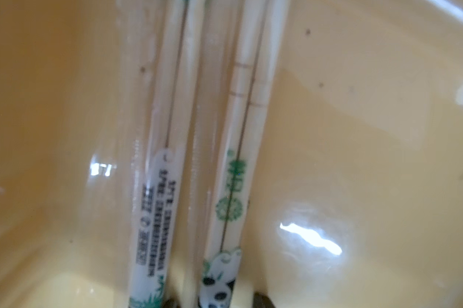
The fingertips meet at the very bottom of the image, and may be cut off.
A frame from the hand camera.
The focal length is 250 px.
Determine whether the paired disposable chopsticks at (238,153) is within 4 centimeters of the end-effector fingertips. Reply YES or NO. NO
